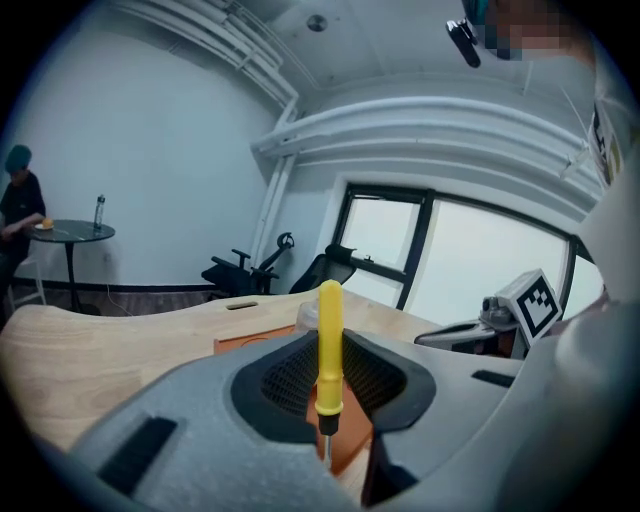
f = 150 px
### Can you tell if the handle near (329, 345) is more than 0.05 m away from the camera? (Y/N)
Y

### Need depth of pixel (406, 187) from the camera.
1.35 m

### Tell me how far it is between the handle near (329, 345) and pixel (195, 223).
1.97 m

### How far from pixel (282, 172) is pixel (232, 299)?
1.67 m

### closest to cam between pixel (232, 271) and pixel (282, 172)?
Pixel (232, 271)

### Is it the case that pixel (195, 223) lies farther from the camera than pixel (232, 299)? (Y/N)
Y

